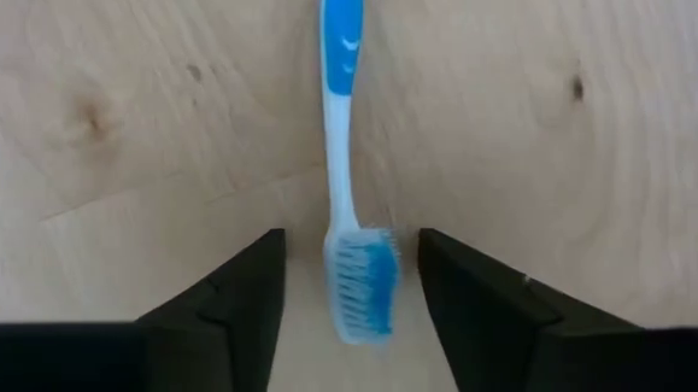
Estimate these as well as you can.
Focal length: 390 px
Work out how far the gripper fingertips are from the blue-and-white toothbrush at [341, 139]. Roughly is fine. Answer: 3 centimetres.
